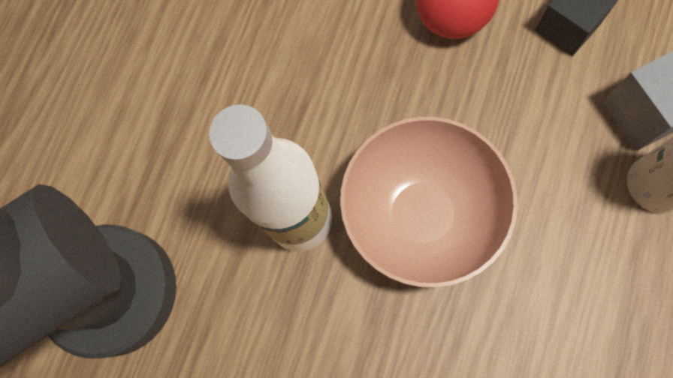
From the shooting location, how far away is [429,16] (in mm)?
500

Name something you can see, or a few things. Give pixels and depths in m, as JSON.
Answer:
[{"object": "bottle", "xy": [271, 179], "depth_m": 0.326}, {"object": "bowl", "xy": [429, 202], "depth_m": 0.498}]

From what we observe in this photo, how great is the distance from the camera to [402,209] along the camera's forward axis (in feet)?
1.635

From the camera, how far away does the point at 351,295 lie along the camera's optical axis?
487mm

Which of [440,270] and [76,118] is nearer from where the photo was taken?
[440,270]

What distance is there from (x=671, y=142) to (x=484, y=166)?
5.53 inches

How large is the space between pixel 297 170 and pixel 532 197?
0.250 m

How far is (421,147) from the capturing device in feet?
1.615

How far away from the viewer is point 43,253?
0.326 meters

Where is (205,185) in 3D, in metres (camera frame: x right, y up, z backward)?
(-0.124, 0.003, -0.522)

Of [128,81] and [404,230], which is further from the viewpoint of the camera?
[128,81]

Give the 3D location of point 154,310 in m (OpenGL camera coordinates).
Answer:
(-0.153, -0.102, -0.462)

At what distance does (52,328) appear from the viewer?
1.160ft

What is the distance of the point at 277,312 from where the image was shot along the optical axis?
48.8 centimetres

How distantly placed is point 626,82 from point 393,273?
257 mm

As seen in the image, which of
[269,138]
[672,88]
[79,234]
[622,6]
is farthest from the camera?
[622,6]

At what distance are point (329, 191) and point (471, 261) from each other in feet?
0.469

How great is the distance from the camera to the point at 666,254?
476 millimetres
